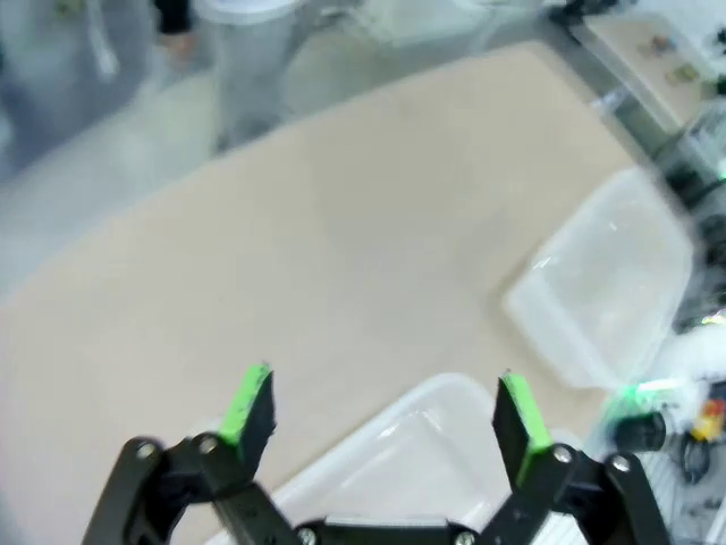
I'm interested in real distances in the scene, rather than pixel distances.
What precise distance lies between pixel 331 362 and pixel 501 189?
0.370 metres

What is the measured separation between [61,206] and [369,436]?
1.398 m

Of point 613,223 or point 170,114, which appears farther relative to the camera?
point 170,114

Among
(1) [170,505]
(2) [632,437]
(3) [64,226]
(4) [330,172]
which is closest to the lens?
(1) [170,505]

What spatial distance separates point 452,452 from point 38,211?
1.541 m

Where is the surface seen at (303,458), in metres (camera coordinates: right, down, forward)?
(-0.063, 0.191, 0.407)

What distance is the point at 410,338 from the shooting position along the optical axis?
0.485m

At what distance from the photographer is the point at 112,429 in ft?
1.201

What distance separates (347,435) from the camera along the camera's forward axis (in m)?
0.427

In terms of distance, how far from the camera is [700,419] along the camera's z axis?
2.109 feet

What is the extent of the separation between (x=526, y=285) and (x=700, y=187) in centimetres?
141.0

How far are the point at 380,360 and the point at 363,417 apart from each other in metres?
0.069

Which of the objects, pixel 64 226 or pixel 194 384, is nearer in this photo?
pixel 194 384

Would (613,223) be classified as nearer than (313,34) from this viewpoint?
Yes

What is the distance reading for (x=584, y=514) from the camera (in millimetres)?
89

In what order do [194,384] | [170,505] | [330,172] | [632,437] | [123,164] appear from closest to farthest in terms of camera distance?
1. [170,505]
2. [194,384]
3. [330,172]
4. [632,437]
5. [123,164]

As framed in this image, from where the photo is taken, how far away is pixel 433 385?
47.0 centimetres

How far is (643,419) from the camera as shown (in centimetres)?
61.2

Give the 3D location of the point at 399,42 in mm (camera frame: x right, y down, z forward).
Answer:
(203, -1296, 2003)

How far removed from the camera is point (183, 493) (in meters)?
0.092

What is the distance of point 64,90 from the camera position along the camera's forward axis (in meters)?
1.326

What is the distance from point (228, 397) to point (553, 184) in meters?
0.590

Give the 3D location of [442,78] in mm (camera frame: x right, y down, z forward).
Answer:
(141, -352, 659)
